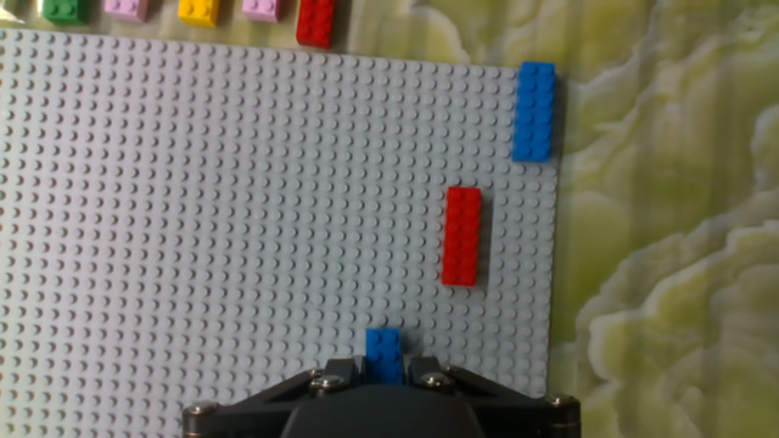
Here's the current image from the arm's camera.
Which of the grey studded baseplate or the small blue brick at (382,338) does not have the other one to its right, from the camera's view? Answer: the small blue brick
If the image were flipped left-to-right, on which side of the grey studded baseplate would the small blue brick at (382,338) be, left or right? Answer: left
